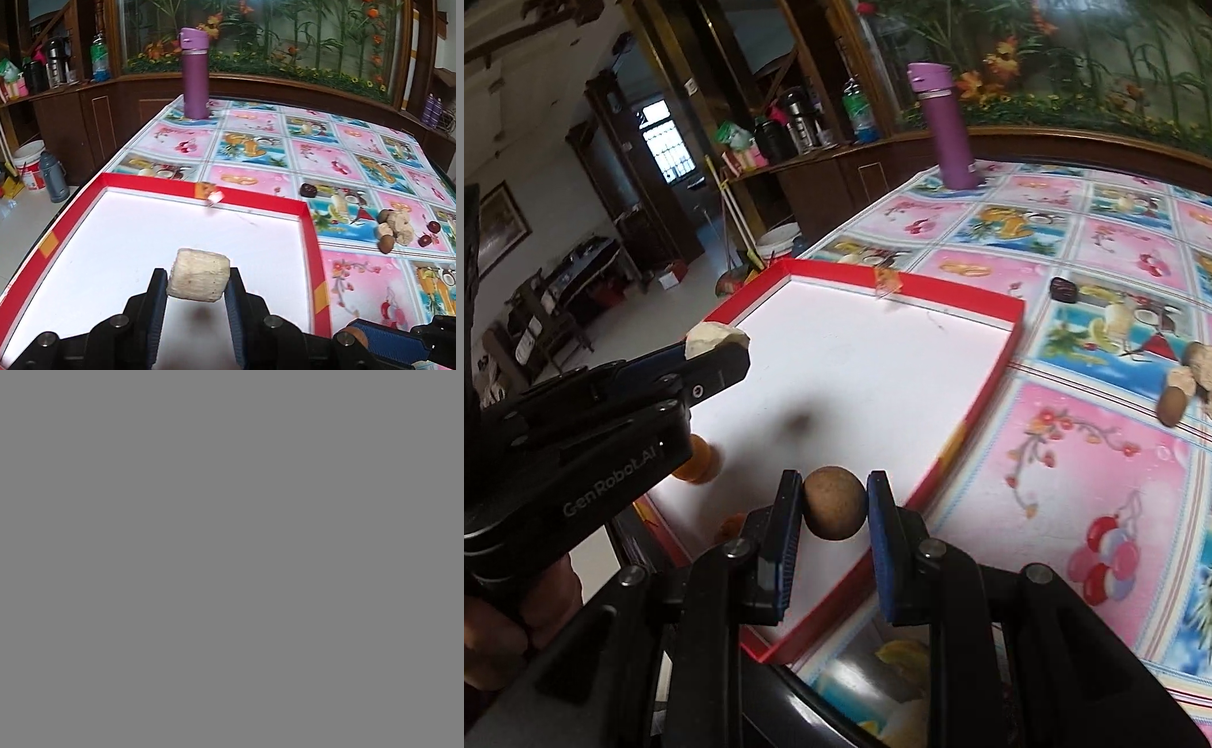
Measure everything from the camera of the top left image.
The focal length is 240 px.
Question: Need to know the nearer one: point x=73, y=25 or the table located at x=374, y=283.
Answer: The table located at x=374, y=283

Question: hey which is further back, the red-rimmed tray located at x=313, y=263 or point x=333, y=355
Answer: The red-rimmed tray located at x=313, y=263

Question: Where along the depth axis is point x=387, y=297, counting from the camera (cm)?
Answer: 20.3 cm

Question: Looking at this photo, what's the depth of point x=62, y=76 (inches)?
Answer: 50.9 in

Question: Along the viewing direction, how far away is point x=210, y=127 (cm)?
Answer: 52.4 cm

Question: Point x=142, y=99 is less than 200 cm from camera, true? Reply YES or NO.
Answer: YES

